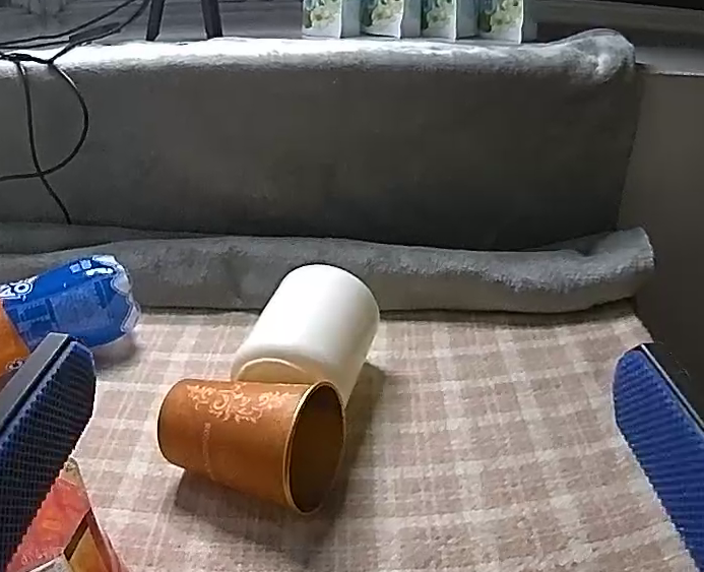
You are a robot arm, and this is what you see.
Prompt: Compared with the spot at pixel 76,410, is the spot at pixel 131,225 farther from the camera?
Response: Yes.

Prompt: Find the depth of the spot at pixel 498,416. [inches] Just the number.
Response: 15.3

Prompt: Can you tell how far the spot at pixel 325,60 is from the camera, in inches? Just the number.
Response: 18.1

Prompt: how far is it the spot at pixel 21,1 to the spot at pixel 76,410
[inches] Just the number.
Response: 50.6

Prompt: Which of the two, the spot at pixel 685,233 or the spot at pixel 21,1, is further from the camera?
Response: spot at pixel 21,1

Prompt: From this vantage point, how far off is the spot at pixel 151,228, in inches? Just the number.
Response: 20.4

